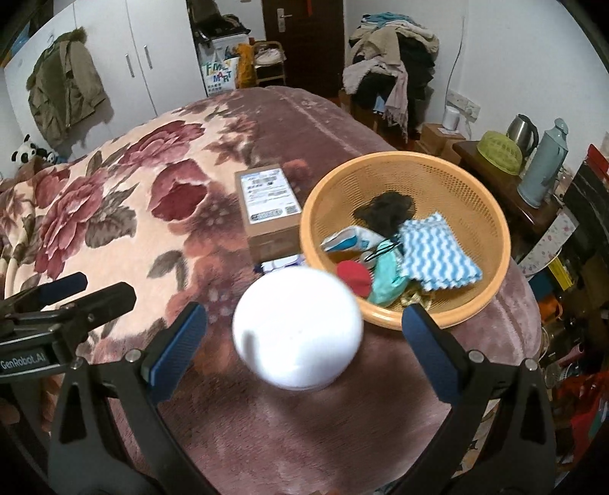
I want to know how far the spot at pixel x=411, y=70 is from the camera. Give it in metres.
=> Maybe 1.030 m.
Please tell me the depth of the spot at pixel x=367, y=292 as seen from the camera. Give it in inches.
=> Approximately 10.8 in.
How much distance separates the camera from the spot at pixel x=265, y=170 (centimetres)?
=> It's roughly 41.3 cm from the lens.
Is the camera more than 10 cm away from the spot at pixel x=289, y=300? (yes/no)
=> Yes.
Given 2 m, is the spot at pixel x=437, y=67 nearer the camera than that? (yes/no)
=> Yes.
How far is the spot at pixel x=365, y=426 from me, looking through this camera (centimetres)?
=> Approximately 19.7 cm.
